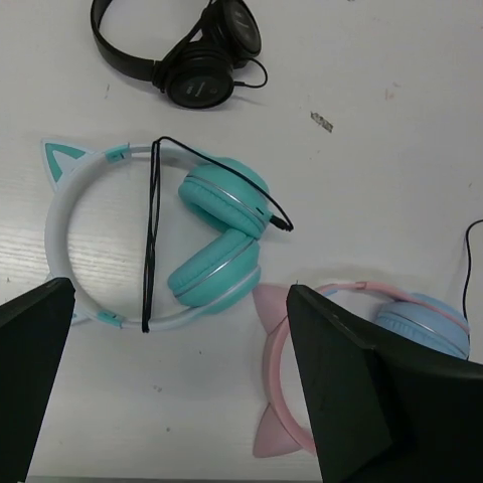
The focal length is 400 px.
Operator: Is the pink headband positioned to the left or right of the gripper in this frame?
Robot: right
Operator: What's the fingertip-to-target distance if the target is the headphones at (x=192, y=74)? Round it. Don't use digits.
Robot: twenty-eight centimetres
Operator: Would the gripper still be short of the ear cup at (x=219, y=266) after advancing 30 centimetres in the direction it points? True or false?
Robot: false
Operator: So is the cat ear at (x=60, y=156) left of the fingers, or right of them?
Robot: left
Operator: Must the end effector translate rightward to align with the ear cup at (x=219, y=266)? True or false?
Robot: true
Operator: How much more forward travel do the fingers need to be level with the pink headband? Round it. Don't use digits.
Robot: two centimetres
